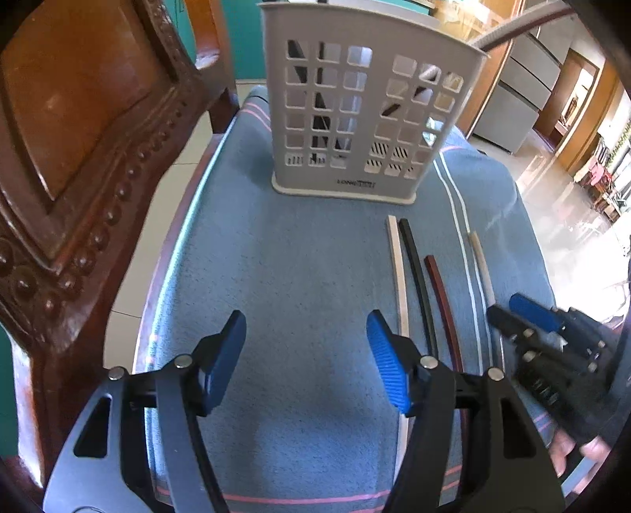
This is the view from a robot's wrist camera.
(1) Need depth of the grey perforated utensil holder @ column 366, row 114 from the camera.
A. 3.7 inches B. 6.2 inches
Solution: B
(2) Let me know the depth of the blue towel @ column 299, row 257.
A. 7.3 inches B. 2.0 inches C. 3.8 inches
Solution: A
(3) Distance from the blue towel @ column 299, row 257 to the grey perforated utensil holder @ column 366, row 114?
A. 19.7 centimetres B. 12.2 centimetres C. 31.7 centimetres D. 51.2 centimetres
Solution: B
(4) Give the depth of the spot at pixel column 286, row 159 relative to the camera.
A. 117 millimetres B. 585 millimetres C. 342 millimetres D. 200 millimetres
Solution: D
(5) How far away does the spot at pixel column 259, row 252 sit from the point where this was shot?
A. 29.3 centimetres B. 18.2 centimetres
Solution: B
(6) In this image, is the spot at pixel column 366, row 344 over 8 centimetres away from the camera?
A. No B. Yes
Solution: B
